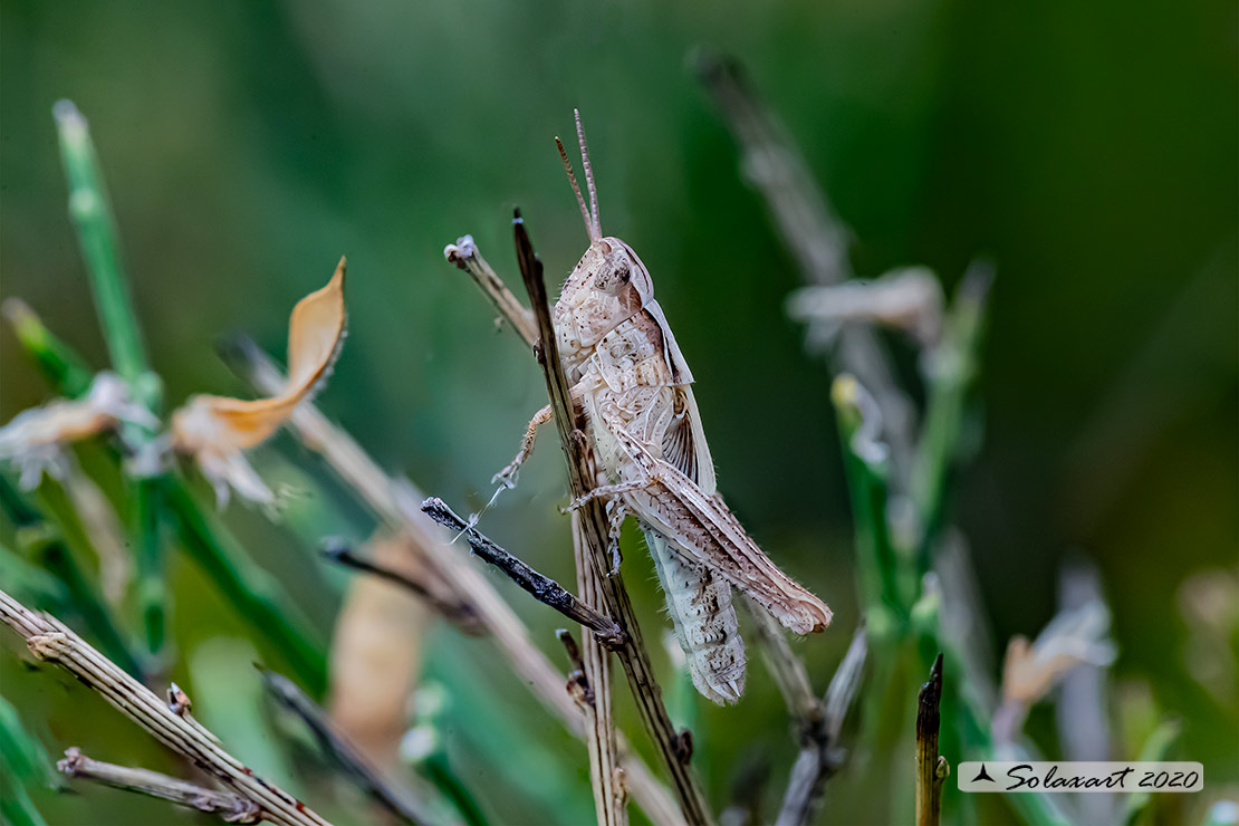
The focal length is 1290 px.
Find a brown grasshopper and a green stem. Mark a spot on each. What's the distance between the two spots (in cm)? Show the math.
Brown grasshopper: pixel (660, 454), depth ≈ 4.9 cm
Green stem: pixel (115, 338), depth ≈ 5.0 cm
Offset across the image ≈ 2.2 cm
Depth offset = 5.0 - 4.9 = 0.1 cm
Total distance = √(offset across the image² + depth offset²) = √(2.2² + 0.1²) = 2.2 cm
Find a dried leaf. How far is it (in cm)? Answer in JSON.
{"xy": [263, 416], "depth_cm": 4.6}
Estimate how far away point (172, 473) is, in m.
0.050
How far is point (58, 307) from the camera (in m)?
0.068
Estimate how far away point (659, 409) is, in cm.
4.9
